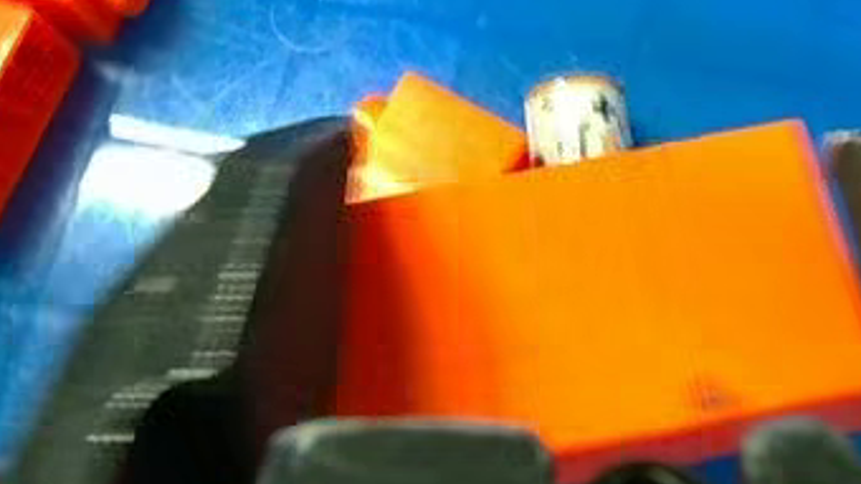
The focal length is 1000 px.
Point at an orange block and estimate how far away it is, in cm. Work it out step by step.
Pixel: (603, 285)
Endpoints: (344, 362), (855, 267)
Size in the image = √((855 - 344)² + (362 - 267)²) = 520 px
Real size ≈ 5.0 cm
Depth = focal length · real size / size in the image = 1000 · 5.0 / 520 = 9.6 cm
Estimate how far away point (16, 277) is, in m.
0.13
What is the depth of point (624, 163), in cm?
10.1
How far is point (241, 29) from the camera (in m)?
0.15
